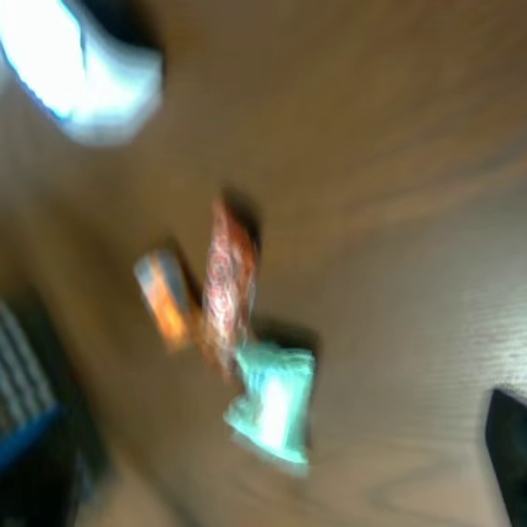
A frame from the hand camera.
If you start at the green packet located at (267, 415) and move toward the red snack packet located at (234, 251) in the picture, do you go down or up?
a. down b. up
b.

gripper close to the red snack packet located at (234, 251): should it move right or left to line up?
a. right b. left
b.

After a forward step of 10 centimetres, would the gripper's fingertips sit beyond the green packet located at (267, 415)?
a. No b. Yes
a.

